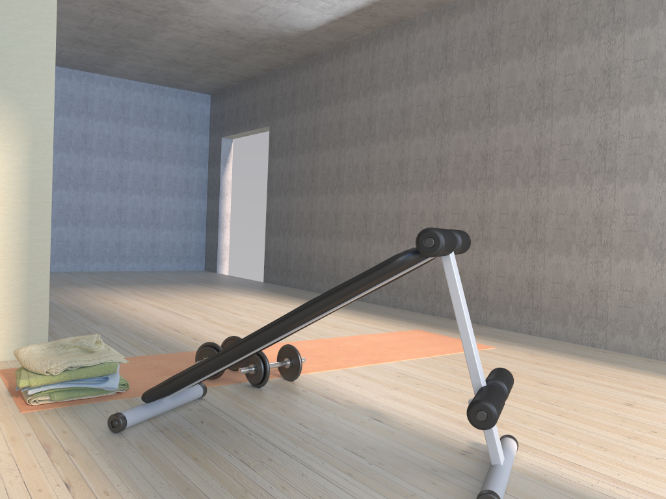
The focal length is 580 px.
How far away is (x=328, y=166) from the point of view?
6494mm

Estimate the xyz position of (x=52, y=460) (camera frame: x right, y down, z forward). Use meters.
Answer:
(-0.84, 0.64, 1.73)

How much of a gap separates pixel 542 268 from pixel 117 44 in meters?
5.32

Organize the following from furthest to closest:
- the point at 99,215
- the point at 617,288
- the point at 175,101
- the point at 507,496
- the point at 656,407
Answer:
1. the point at 175,101
2. the point at 99,215
3. the point at 617,288
4. the point at 656,407
5. the point at 507,496

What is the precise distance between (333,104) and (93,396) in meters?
4.75

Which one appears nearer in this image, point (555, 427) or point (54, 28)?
point (555, 427)

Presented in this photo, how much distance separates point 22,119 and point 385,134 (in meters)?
3.54

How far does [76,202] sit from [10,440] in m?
6.71

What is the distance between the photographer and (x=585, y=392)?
2773 mm

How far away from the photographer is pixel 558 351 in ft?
12.3

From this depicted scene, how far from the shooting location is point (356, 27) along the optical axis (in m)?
5.77

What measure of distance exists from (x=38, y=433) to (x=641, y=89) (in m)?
3.85

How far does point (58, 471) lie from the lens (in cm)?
166

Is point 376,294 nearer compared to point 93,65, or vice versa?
point 376,294

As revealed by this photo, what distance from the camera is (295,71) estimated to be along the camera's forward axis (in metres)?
7.07

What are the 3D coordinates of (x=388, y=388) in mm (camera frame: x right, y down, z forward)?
(261, 651, 2704)

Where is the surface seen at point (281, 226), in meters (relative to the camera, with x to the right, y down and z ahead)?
(-0.65, -0.29, 7.29)

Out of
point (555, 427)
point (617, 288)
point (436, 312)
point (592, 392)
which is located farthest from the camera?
point (436, 312)

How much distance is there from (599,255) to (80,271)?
6689 mm

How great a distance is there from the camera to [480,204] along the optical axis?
15.6 ft

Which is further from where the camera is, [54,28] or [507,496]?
[54,28]

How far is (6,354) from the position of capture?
2.91m

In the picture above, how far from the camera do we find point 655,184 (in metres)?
3.64
